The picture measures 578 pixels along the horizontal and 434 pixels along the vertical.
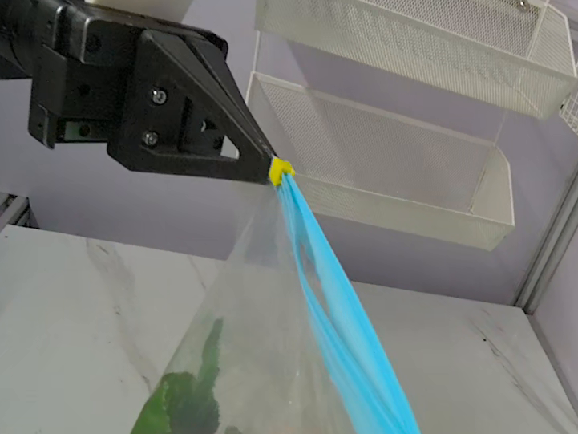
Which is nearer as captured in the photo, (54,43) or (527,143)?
(54,43)

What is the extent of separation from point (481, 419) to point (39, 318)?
0.48 m

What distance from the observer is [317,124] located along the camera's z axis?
27.89 inches

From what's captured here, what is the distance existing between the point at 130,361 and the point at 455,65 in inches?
16.98

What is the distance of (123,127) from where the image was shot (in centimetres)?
31.8

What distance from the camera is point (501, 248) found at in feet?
2.66

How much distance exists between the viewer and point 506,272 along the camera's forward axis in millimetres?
825

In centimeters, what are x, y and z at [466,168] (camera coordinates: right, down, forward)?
(24.5, -6.5, 72.3)

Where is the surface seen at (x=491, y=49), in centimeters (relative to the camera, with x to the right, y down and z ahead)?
(19.8, -15.4, 52.0)

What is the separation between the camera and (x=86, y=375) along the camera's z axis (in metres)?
0.57

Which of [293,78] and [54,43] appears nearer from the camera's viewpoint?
[54,43]

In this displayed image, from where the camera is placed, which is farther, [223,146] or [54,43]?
[223,146]

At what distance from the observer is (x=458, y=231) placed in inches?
24.85

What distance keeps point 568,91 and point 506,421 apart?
1.191ft

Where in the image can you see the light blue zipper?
(370, 387)

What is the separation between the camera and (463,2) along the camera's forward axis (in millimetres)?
637

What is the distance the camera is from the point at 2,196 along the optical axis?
808 millimetres

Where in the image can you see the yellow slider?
(281,168)

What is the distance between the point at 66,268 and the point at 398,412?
64.8 centimetres
